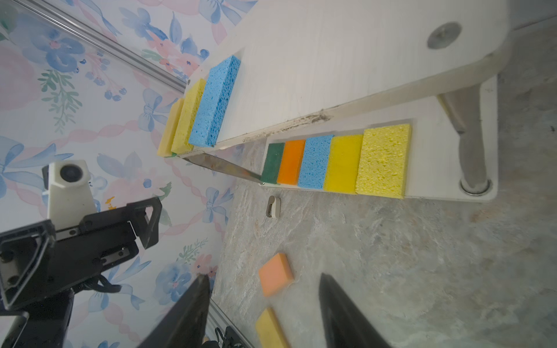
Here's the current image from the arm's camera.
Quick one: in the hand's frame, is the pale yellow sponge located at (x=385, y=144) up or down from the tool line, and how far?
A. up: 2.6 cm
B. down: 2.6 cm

B

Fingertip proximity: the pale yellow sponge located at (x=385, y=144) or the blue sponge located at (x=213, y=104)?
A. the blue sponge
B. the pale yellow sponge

A

